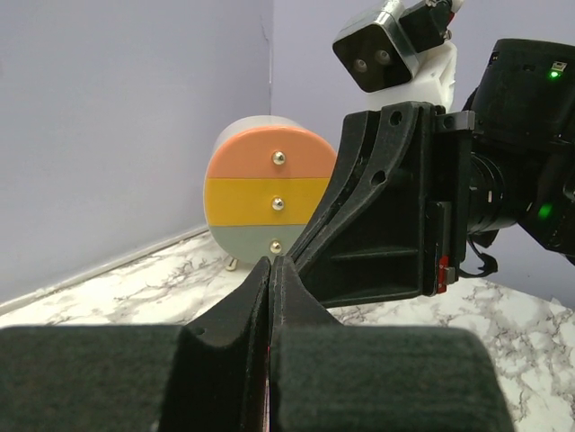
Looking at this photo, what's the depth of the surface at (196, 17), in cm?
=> About 65.3 centimeters from the camera.
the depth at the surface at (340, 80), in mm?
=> That's 746 millimeters.
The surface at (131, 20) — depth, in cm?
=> 56.2 centimeters.
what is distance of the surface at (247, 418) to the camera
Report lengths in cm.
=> I'd say 7.0 centimeters.
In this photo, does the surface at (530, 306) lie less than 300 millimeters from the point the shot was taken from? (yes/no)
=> no
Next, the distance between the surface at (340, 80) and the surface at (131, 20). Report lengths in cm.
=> 40.8 centimeters
